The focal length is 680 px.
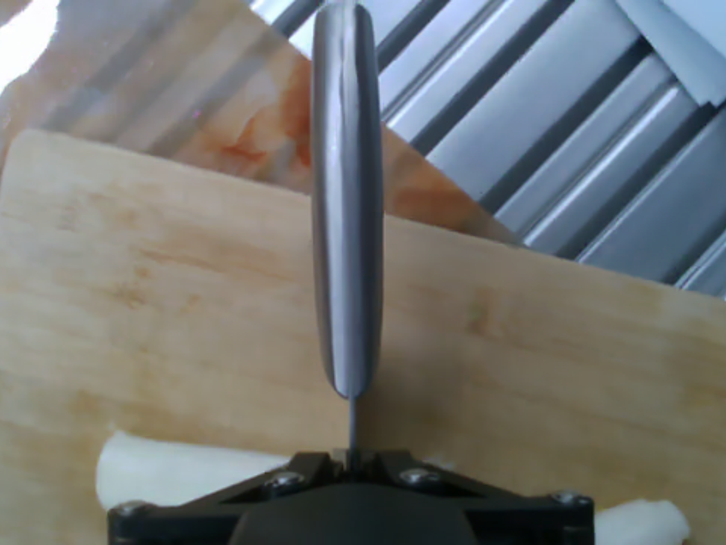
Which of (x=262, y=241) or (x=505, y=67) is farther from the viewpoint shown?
(x=505, y=67)

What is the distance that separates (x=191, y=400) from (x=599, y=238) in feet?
0.611

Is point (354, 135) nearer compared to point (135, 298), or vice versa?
point (354, 135)

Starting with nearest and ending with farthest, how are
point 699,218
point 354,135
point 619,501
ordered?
point 354,135 < point 619,501 < point 699,218

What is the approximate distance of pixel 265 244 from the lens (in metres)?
0.278

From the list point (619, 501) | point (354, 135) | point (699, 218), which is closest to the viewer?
point (354, 135)

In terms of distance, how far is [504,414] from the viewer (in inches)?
10.92

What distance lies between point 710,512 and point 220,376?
0.674 ft

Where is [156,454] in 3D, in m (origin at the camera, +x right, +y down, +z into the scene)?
(-0.081, 0.072, 0.272)

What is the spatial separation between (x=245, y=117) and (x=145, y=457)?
0.147 m

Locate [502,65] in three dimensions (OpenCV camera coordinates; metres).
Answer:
(0.061, -0.091, 0.300)

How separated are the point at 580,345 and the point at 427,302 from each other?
2.53 inches

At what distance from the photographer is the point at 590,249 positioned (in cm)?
29.8

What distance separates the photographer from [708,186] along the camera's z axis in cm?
29.8

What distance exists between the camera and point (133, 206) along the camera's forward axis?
0.915ft

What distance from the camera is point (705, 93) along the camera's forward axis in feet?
0.970

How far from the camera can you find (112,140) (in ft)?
0.977

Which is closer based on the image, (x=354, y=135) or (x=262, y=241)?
(x=354, y=135)

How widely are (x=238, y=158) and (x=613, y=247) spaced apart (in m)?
0.168

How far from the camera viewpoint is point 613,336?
0.909ft

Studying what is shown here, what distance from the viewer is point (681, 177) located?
0.298m

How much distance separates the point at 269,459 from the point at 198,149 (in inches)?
5.30

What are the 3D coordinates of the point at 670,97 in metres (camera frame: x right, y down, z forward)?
(0.135, -0.076, 0.299)
